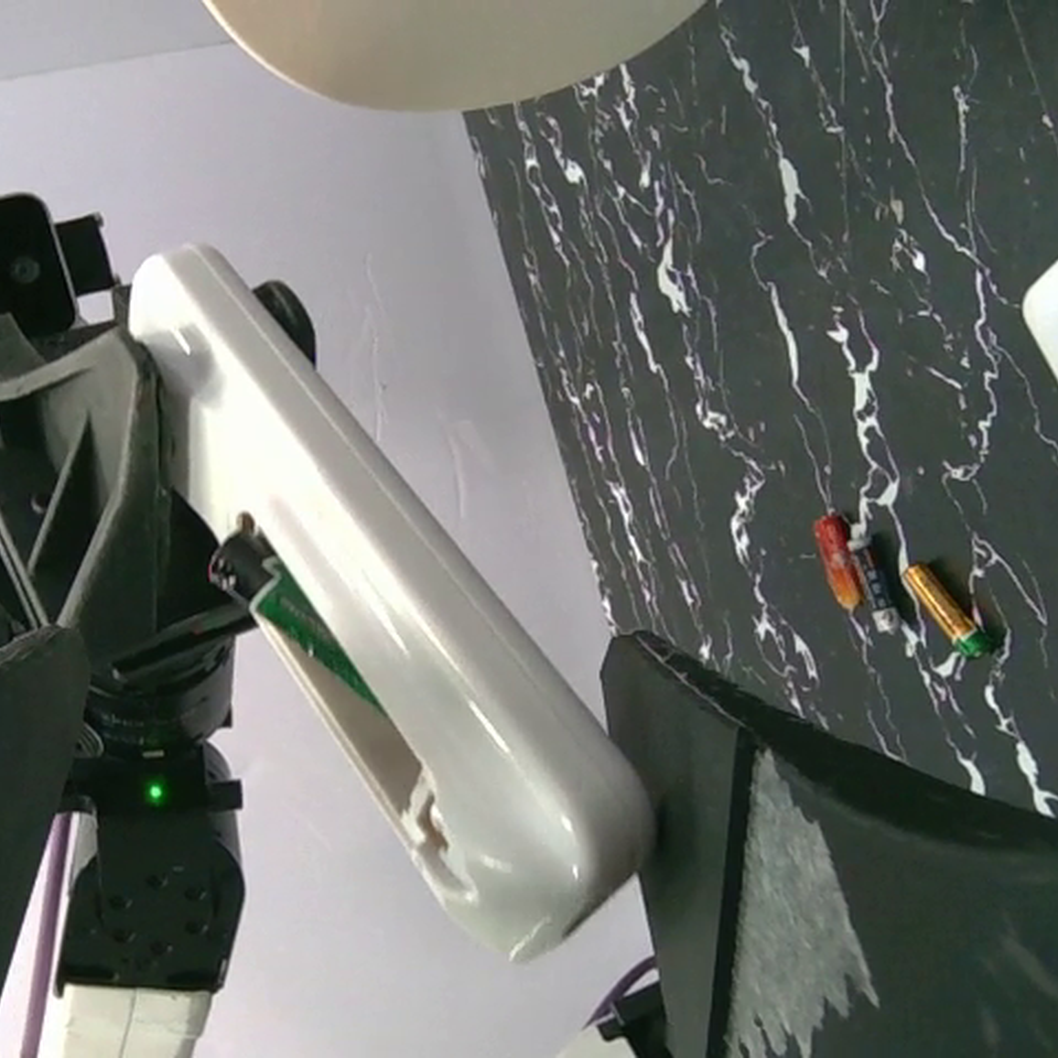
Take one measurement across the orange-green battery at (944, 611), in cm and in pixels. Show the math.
Real span: about 4.3 cm
Edges: (908, 568), (982, 655)
Apparent span = sqrt((982 - 908)^2 + (655 - 568)^2) = 114 px
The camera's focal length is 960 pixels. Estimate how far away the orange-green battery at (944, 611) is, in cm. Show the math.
Depth = focal length * real span / apparent span = 960 * 4.3 / 114 = 36.2 cm
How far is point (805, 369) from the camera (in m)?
0.439
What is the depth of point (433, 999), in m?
0.742
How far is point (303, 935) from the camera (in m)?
0.738
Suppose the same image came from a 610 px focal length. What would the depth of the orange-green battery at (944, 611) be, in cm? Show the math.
Depth = focal length * real span / apparent span = 610 * 4.3 / 114 = 23.0 cm
